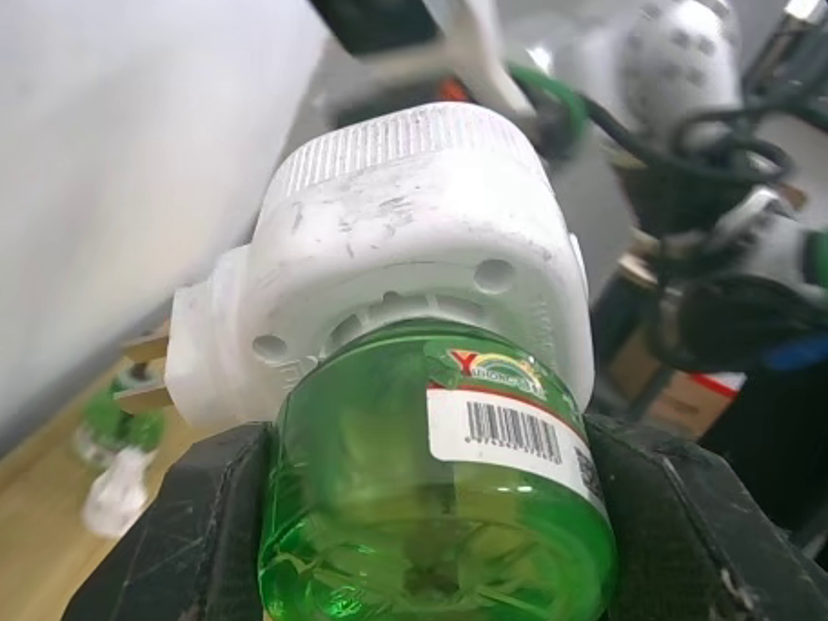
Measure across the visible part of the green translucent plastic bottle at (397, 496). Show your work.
Actual size ≈ 3.8 cm
Edges: (267, 496), (600, 496)
Apparent size = 600 - 267 = 333 px
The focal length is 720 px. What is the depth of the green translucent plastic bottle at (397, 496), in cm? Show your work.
Distance from the camera = focal length × actual size / apparent size = 720 × 3.8 / 333 = 8.2 cm
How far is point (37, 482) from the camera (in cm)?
34.4
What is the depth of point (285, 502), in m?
0.081
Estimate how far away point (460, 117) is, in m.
0.115
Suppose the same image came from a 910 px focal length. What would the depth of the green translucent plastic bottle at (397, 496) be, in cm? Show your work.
Distance from the camera = focal length × actual size / apparent size = 910 × 3.8 / 333 = 10.4 cm
